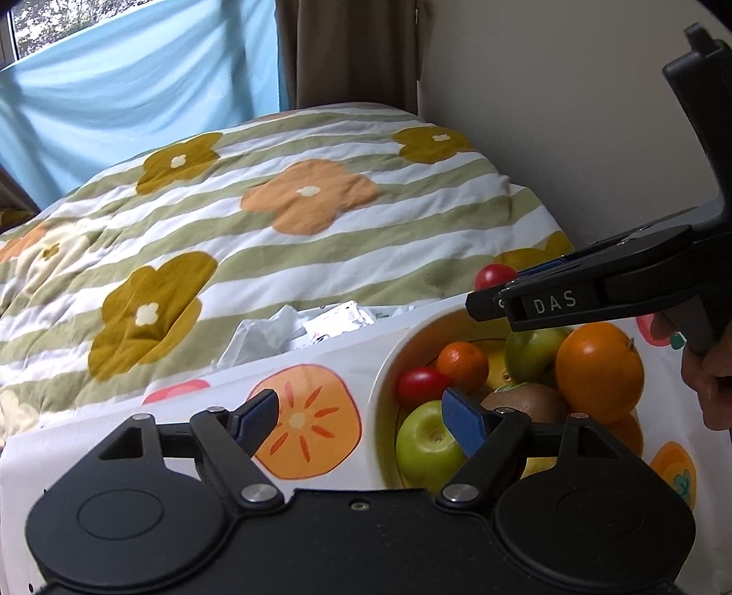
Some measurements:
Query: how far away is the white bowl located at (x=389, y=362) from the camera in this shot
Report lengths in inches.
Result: 8.3 inches.
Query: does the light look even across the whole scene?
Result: no, the bed area is brighter in places while the wall on the right is in shadow.
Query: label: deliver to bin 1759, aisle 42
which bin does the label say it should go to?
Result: bin 1759
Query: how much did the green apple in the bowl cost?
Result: can't tell the apple's price from a photo.
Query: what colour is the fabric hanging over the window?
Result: light blue
